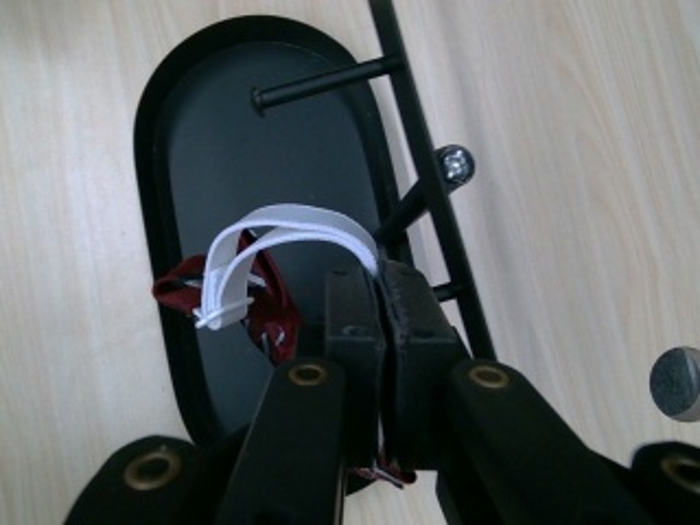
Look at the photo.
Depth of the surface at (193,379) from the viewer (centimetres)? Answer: 30.2
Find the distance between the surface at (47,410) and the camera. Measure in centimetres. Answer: 29.4
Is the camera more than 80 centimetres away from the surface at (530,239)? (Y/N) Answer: N
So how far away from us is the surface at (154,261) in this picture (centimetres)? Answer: 30.4
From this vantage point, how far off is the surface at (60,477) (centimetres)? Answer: 29.1
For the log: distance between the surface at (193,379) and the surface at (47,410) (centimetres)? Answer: 9.6
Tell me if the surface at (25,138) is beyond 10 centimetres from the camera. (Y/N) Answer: Y
